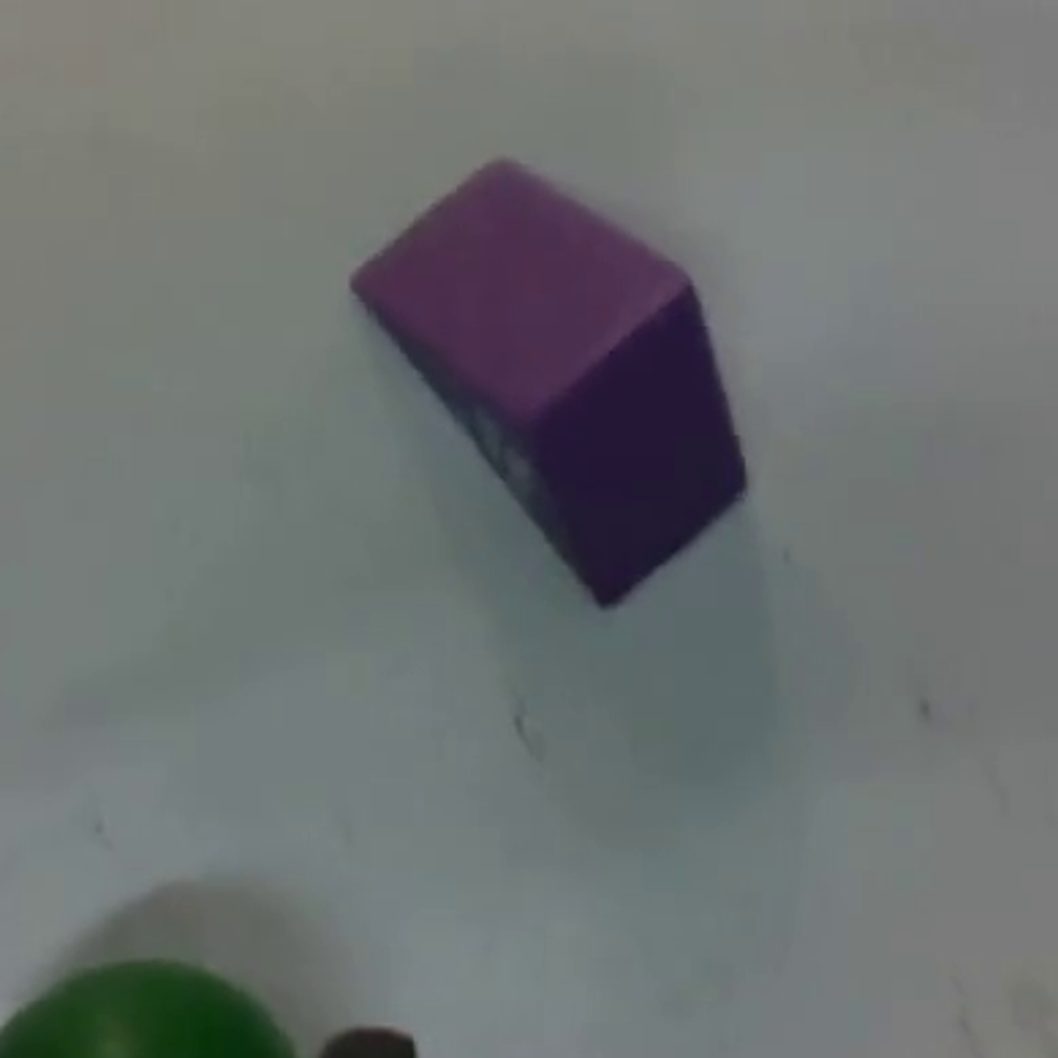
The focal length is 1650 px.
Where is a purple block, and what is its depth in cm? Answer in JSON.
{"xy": [556, 333], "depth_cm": 20.8}
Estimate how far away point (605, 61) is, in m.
0.238
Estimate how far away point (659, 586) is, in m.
0.242
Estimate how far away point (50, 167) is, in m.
0.222
